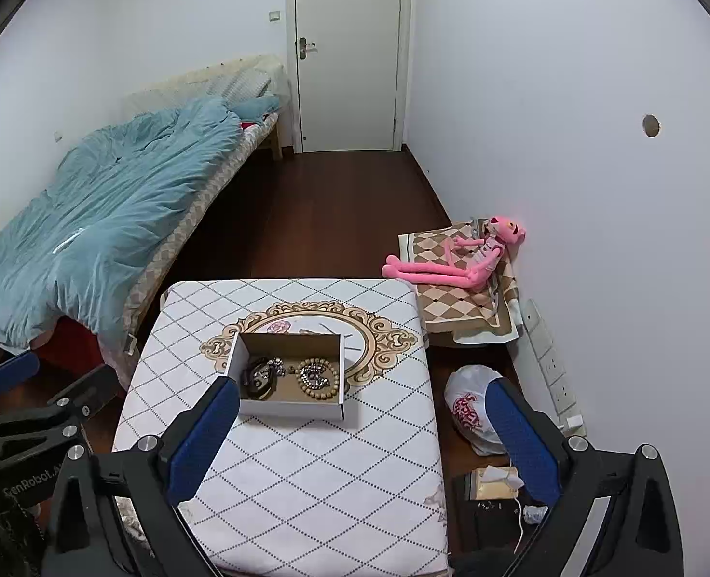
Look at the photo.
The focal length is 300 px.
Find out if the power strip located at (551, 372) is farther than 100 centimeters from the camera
no
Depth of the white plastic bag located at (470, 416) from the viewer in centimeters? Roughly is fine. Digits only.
69
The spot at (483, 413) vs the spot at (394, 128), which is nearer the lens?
spot at (483, 413)
